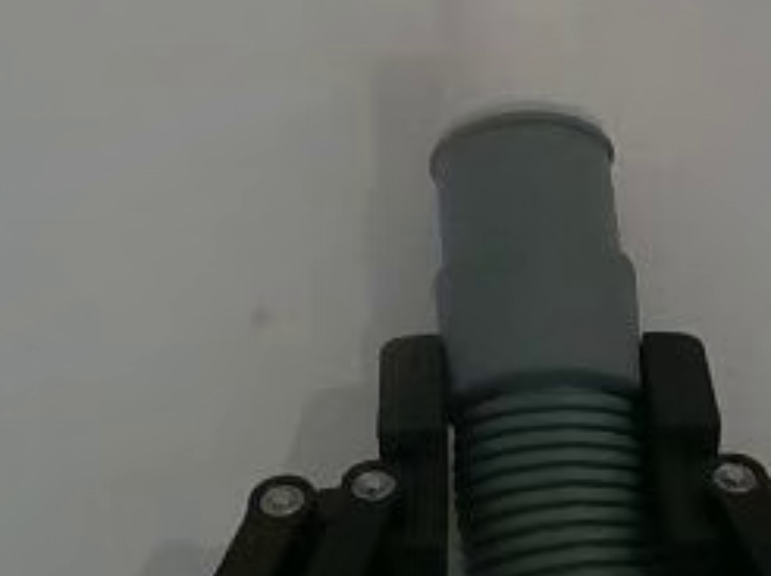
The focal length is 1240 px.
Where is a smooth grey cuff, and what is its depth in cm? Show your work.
Position in the image: (531, 239)
Opposite edges: (439, 255), (618, 244)
Apparent span = √((618 − 439)² + (255 − 244)²) = 179 px
Physical span ≈ 2.4 cm
Depth = focal length × physical span / apparent span = 1240 × 2.4 / 179 = 16.6 cm
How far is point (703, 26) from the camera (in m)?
0.207
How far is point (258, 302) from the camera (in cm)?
19.6
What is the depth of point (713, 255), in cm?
18.5
